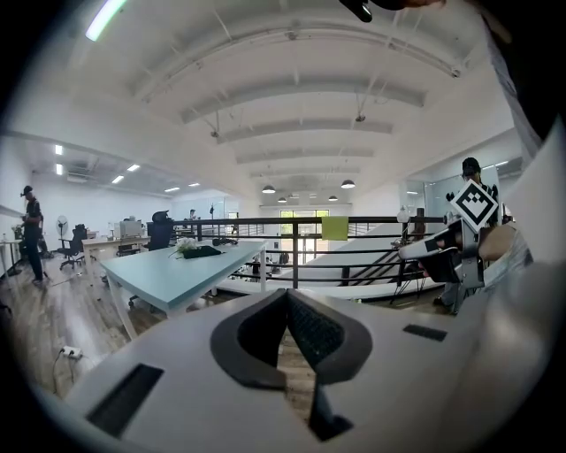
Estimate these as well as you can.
Which one is deeper in the image, pixel (285, 126) or pixel (222, 181)?
A. pixel (285, 126)
B. pixel (222, 181)
B
For pixel (203, 137) and pixel (247, 161), whose distance to the camera is larger?
A. pixel (247, 161)
B. pixel (203, 137)
A
Give me the range from the camera to pixel (178, 253).
A. 0.40 m
B. 0.21 m
C. 0.79 m
D. 1.55 m
C
By what amount is pixel (338, 134) deeper than pixel (371, 272)?
A. 0.91 m
B. 0.63 m
C. 1.31 m
A
How far does pixel (338, 134) sit from pixel (371, 272)?
A. 5.96 m
B. 8.47 m
C. 12.04 m
D. 4.19 m
D
